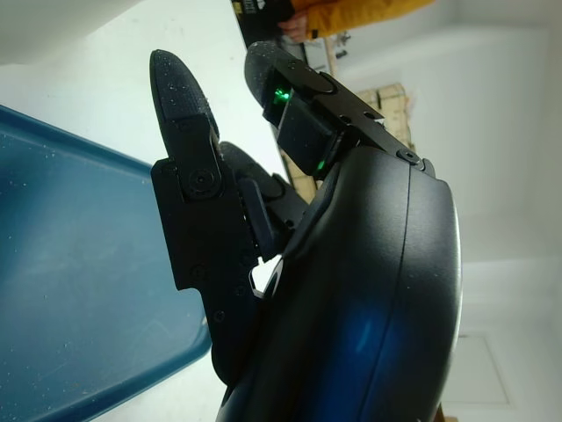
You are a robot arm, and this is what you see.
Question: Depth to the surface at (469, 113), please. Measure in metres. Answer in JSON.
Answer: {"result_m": 3.227}

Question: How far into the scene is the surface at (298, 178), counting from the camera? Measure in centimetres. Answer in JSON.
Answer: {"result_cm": 360.9}

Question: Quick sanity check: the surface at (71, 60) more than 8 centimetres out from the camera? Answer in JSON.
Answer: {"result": true}

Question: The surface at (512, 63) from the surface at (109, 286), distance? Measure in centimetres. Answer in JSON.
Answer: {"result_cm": 433.9}

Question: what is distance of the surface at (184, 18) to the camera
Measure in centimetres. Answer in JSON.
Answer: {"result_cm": 33.7}

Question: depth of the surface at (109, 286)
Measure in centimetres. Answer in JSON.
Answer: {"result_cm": 18.6}

